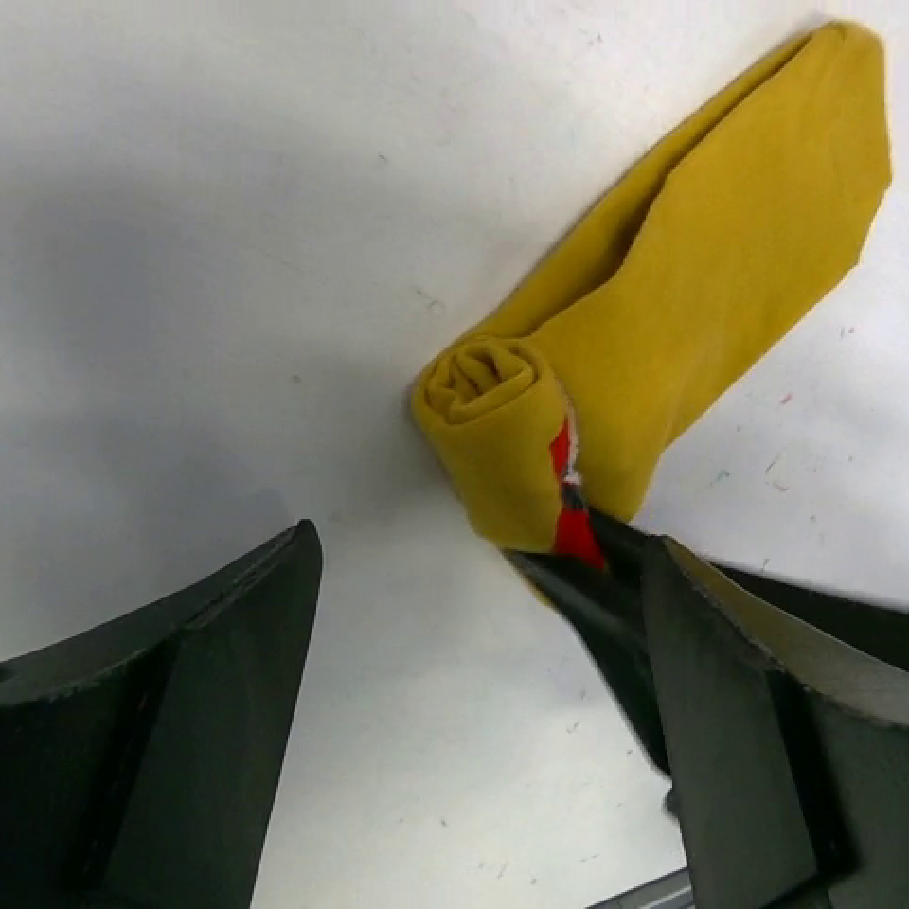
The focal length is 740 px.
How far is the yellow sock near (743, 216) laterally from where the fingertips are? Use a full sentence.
Lining my fingers up with the yellow sock takes a sideways move of 71 mm right.

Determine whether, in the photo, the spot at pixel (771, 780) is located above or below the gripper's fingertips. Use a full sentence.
The spot at pixel (771, 780) appears below the gripper's fingertips in the photo.

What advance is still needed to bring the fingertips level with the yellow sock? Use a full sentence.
The along-axis distance from the fingertips to the yellow sock works out to 108 mm.

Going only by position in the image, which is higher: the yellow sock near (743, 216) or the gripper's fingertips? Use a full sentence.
The yellow sock near (743, 216) is higher in the image.

